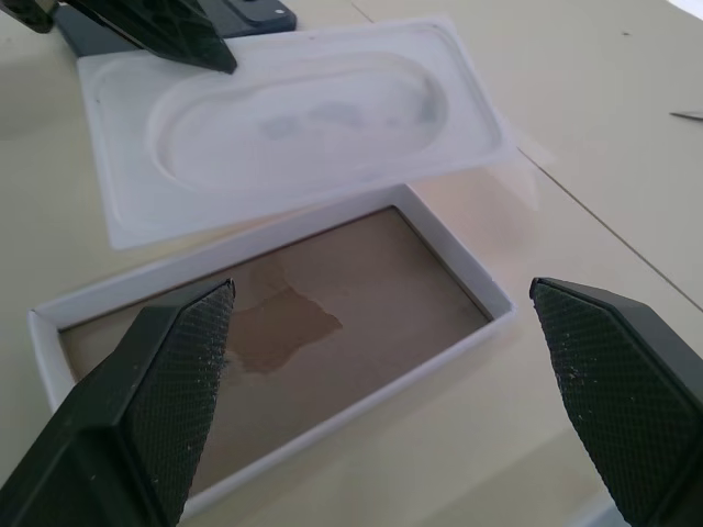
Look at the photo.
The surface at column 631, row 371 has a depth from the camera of 67 millimetres.
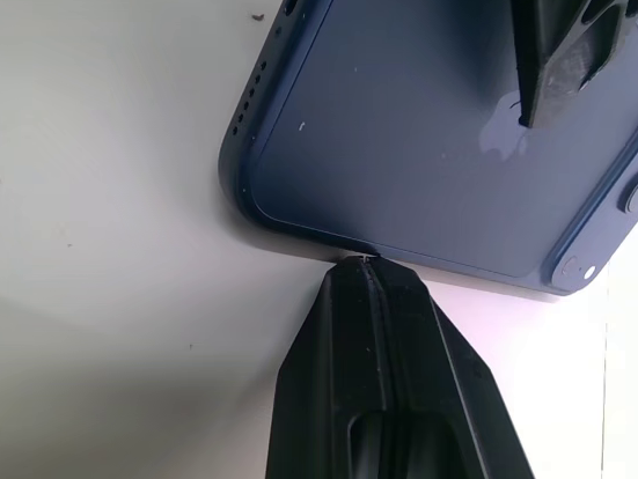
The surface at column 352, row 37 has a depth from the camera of 75 millimetres.
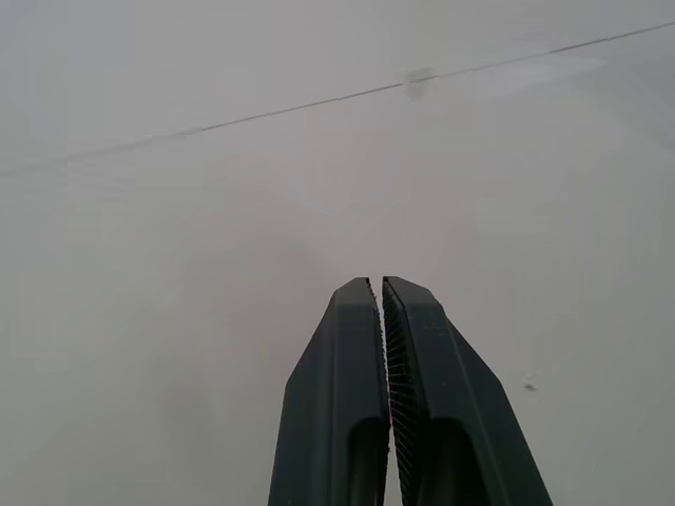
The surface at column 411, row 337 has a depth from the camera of 70 millimetres.
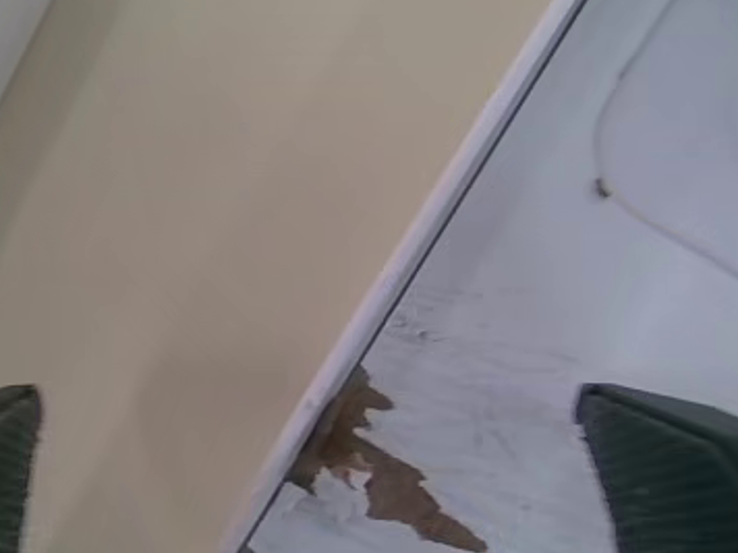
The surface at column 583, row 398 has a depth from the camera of 102 millimetres.
